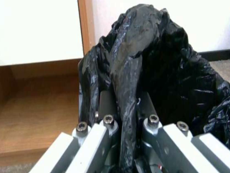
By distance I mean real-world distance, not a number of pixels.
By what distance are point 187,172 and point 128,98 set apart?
0.047m

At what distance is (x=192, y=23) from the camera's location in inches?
27.31

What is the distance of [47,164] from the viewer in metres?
0.064

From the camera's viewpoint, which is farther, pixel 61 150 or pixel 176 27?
pixel 176 27

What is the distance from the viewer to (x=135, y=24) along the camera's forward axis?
116mm

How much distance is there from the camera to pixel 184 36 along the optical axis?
0.157 meters

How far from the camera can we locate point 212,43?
2.503ft

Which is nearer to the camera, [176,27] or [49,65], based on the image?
[176,27]

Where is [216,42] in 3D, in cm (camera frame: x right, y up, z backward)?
(56.1, 18.5, -76.2)

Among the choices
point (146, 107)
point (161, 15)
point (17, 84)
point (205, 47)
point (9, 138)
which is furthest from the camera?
point (205, 47)

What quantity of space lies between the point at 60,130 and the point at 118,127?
1.227 ft

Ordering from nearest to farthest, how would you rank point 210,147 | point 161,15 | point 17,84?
point 210,147
point 161,15
point 17,84

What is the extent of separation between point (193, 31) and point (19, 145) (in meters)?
0.842

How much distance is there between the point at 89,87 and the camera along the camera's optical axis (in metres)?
0.132

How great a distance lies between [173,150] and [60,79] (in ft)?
1.918

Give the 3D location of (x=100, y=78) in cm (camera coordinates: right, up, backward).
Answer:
(-1.5, 0.6, -13.0)

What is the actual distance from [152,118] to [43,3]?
21.5cm

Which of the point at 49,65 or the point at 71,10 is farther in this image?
the point at 49,65

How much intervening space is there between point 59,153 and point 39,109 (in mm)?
470

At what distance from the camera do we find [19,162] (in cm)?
40.7

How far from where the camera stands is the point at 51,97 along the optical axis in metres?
0.512

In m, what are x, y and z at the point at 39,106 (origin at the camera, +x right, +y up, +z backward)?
(-0.278, -0.056, -0.479)

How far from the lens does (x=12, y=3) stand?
0.201 m
